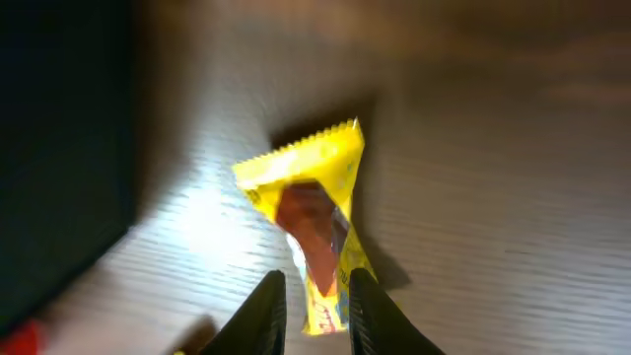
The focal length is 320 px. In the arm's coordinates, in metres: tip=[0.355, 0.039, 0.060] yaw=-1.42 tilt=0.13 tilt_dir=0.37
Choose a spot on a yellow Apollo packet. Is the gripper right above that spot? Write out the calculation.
Yellow Apollo packet: pixel (297, 180)
Going straight down, the gripper lands at: (317, 201)
Offset right in the image ≈ -0.007 m
Offset up in the image ≈ 0.022 m
Image right, in the arm's axes = (cos(yaw), sin(yaw)) = (cos(-1.42), sin(-1.42)) = (0.150, -0.989)
Image up, in the arm's axes = (-sin(yaw), cos(yaw)) = (0.989, 0.150)
Move = offset right * image right + offset up * image up = -0.007 * (0.150, -0.989) + 0.022 * (0.989, 0.150) = (0.021, 0.010) m
Goal = tip + move = (0.355, 0.039) + (0.021, 0.010) = (0.376, 0.049) m
Distance to move = sqrt(0.021^2 + 0.010^2) = 0.023 m
Lined up (within 0.02 m)? 0.023 >= 0.02, so no
